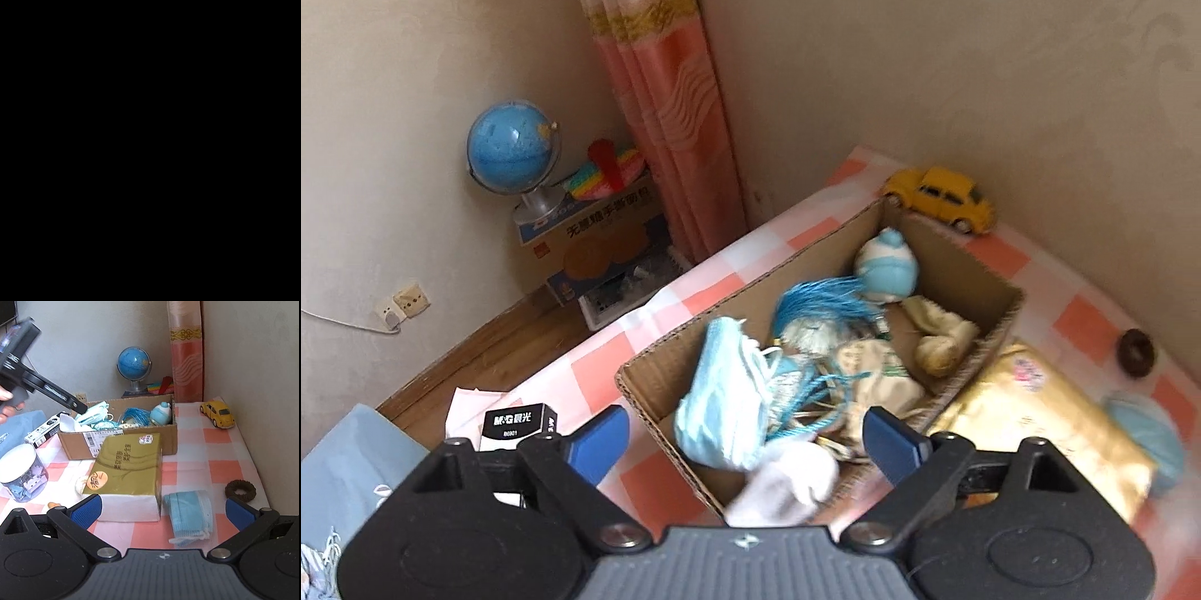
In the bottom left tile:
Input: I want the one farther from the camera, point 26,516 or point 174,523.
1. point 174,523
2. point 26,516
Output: 1. point 174,523
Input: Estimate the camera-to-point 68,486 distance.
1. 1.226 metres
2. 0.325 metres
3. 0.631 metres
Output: 2. 0.325 metres
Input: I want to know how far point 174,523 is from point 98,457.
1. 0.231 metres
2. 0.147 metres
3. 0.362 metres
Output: 2. 0.147 metres
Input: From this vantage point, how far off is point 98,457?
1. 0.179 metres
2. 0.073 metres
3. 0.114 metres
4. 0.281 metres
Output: 4. 0.281 metres
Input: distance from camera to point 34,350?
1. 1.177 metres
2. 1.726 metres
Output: 1. 1.177 metres
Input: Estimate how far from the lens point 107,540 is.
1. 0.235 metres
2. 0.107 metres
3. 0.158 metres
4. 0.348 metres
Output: 1. 0.235 metres
